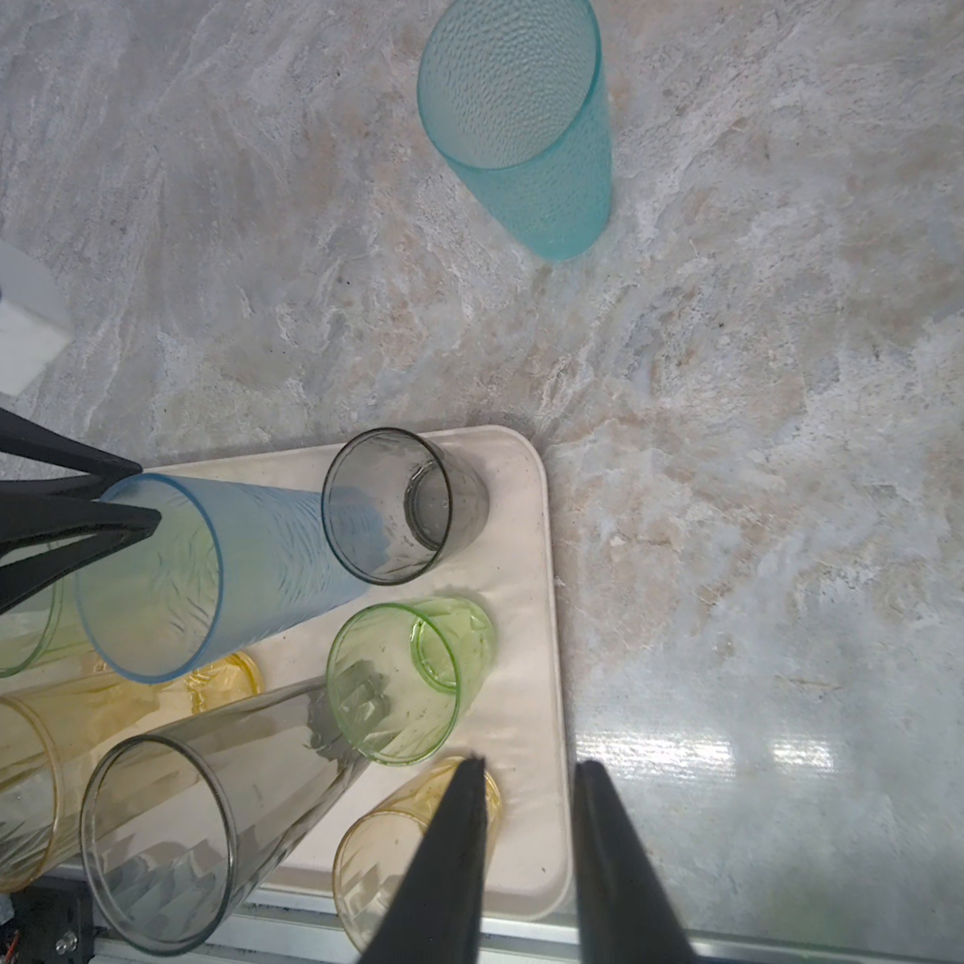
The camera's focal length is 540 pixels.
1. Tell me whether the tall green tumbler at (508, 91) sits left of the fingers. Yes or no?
Yes.
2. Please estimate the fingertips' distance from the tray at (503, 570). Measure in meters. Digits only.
0.241
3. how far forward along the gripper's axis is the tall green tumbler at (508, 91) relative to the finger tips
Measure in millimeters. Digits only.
204
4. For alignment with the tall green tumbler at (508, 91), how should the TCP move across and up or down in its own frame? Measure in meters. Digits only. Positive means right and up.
-0.014, 0.123
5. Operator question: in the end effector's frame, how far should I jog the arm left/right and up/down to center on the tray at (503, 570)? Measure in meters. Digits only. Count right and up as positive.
-0.023, -0.107
